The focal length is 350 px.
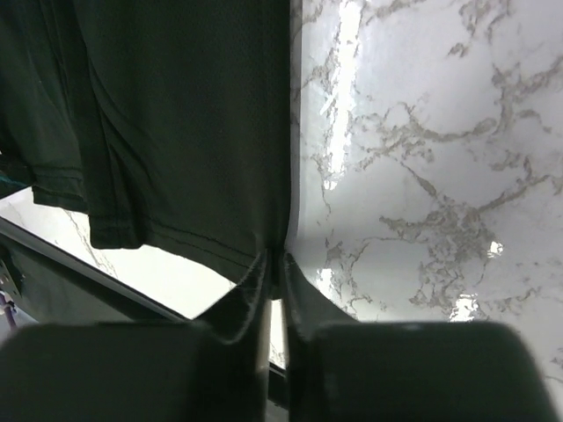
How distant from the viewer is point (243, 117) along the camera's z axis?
0.427 feet

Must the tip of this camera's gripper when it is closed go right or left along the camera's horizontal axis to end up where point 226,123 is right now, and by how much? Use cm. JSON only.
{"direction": "left", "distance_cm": 1.9}

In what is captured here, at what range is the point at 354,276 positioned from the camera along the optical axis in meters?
0.137

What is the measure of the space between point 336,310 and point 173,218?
0.119m

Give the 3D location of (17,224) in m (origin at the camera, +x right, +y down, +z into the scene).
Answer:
(-0.242, 0.012, 0.313)

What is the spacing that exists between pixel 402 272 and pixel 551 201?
51 mm

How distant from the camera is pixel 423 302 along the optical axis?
0.126 m

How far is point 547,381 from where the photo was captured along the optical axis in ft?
0.377

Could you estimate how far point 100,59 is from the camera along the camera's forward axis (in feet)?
0.503

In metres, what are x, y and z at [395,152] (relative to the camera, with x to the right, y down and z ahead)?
(0.036, -0.018, 0.107)

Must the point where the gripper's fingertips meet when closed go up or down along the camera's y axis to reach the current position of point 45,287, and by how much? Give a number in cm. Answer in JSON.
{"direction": "down", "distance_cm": 5.6}

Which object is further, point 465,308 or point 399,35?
point 465,308

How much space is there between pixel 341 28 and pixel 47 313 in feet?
1.408

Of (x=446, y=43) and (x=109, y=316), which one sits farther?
(x=109, y=316)

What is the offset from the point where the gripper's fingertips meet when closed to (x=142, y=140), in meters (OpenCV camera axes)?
(-0.065, -0.055, 0.017)

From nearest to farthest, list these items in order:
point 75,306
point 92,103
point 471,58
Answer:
1. point 471,58
2. point 92,103
3. point 75,306

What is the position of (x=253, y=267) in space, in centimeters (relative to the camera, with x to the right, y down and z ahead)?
(-0.9, 2.0, 12.3)

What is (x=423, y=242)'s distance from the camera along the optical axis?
0.378 ft

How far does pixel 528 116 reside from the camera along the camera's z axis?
0.085 m

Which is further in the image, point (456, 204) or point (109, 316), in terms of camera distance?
point (109, 316)

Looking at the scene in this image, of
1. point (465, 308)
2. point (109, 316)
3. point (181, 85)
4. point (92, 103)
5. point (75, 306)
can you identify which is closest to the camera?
point (465, 308)

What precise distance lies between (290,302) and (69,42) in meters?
0.157

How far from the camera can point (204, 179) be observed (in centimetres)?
15.5

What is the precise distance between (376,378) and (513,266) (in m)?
0.096

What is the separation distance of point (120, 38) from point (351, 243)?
128mm

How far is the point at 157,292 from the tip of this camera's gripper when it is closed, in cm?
12.0

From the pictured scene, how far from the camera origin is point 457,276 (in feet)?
0.376
